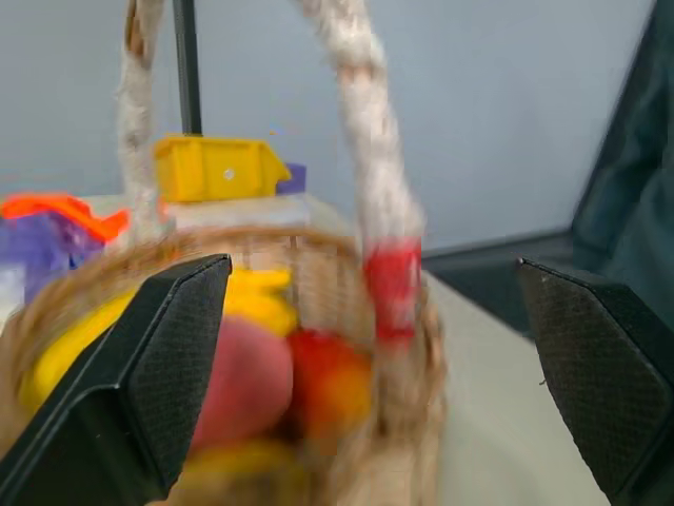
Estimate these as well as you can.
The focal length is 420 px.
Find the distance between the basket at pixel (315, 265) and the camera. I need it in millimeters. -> 291 millimeters
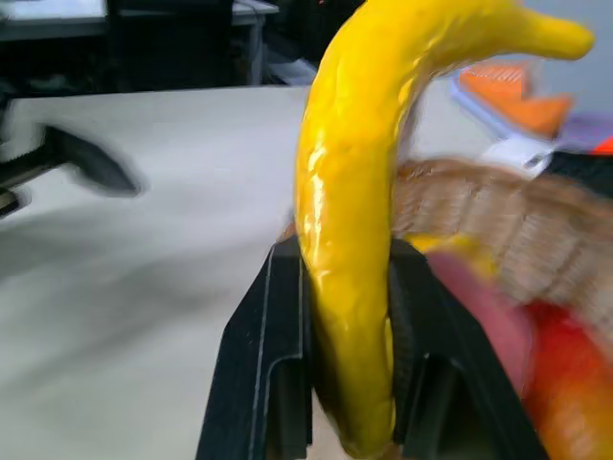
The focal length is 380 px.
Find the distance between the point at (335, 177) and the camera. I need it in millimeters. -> 71 millimeters
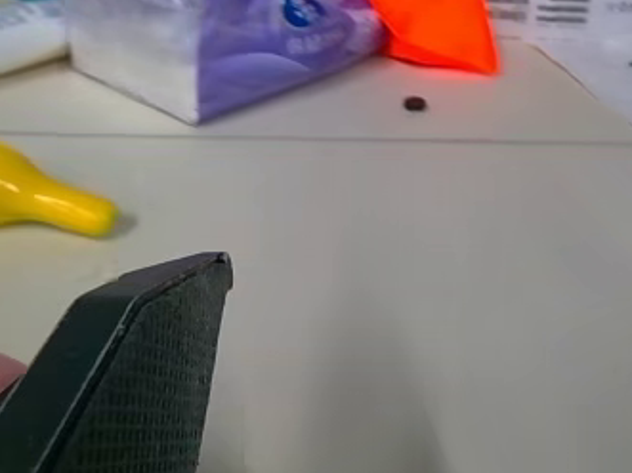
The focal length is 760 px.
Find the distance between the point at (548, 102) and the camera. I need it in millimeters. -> 347 millimeters
